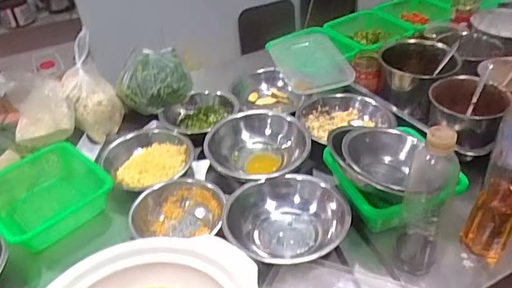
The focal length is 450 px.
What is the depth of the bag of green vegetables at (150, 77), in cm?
93.8
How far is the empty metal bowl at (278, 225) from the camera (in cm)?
65.1
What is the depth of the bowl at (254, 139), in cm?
80.5
